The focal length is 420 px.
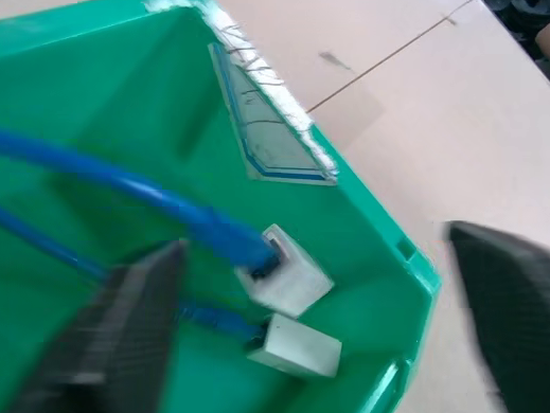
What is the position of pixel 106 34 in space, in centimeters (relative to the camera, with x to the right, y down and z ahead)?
(-5.6, -5.7, 14.2)

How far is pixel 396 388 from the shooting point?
16.3cm

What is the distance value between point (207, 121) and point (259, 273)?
67 mm

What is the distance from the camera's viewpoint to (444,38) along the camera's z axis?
413mm

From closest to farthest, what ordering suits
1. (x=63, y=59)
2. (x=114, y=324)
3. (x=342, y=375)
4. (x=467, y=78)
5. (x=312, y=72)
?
(x=114, y=324) → (x=63, y=59) → (x=342, y=375) → (x=312, y=72) → (x=467, y=78)

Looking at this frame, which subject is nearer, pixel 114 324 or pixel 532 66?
pixel 114 324

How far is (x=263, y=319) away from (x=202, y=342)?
2.9 cm

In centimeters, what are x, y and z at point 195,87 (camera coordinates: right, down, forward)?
(-3.2, -4.8, 17.0)

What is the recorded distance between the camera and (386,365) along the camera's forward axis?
165mm

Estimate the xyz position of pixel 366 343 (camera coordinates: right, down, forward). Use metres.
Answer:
(0.040, 0.061, 0.182)

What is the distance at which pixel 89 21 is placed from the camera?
13.8cm

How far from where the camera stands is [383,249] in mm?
157

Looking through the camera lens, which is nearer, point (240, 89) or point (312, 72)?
point (240, 89)

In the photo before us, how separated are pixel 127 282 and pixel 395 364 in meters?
0.130

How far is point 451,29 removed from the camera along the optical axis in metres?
0.431

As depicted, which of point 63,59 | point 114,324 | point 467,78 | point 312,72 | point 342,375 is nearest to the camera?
point 114,324

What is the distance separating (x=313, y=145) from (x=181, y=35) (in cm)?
6.6

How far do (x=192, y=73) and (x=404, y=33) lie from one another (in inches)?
11.05

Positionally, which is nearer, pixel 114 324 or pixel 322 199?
pixel 114 324

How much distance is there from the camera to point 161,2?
0.156m

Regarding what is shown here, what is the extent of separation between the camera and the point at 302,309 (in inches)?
7.05

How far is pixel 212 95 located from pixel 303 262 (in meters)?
0.076

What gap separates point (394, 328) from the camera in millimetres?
169
